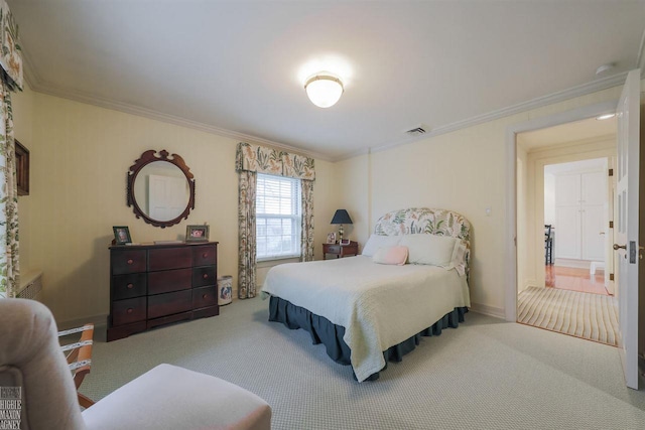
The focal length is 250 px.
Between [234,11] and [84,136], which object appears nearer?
[234,11]

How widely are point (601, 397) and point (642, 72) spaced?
97.5 inches

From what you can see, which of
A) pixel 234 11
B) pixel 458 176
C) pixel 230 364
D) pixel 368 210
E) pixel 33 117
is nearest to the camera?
pixel 234 11

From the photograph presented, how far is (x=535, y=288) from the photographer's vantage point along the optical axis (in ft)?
13.6

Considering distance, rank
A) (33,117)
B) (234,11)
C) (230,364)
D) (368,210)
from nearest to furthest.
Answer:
(234,11)
(230,364)
(33,117)
(368,210)

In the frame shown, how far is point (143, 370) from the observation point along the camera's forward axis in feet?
6.28

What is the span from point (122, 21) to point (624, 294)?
410 cm

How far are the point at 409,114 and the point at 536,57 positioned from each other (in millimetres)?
1227

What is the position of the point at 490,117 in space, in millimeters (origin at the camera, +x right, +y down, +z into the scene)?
(2027, -1181, 2967)

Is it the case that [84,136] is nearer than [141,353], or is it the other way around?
[141,353]

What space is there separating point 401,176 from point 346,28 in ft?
8.52

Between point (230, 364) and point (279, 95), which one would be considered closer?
point (230, 364)

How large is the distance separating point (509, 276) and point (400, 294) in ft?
5.34

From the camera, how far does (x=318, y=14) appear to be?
1.59 meters

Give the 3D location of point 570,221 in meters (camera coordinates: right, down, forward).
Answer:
(6.06, 0.15, 5.99)

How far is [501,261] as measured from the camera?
9.55 ft

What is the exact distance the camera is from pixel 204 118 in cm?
319

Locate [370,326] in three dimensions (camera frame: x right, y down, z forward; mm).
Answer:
(349, 815, 1790)

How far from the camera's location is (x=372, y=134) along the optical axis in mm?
3701

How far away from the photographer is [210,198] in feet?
11.5

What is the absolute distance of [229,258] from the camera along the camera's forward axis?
3.62 meters

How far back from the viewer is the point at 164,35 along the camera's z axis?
177 cm

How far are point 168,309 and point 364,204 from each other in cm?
327
